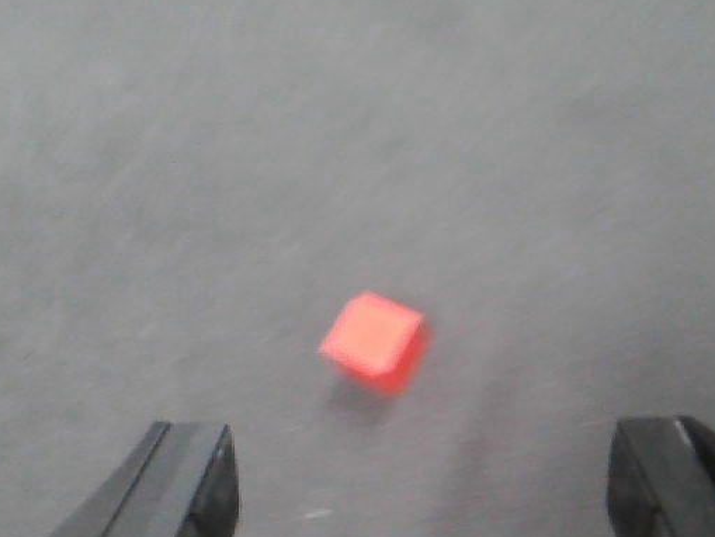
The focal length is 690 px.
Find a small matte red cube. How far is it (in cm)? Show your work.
Location: (375, 340)
Opposite edges: (335, 321), (417, 362)
Size in the image = sqrt((417 - 335)^2 + (362 - 321)^2) = 92 px
Physical size ≈ 4.9 cm
Depth = focal length * physical size / size in the image = 690 * 4.9 / 92 = 36.8 cm
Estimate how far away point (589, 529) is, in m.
0.314
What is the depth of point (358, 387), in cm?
36.4
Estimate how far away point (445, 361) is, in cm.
36.5
